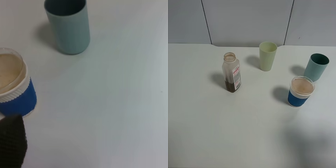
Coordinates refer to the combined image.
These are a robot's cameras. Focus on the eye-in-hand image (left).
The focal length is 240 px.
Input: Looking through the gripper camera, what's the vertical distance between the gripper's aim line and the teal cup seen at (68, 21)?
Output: Up by 0.3 inches
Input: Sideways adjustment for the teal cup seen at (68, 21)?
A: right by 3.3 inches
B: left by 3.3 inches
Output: B
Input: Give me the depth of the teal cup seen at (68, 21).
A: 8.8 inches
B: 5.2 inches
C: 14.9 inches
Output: C
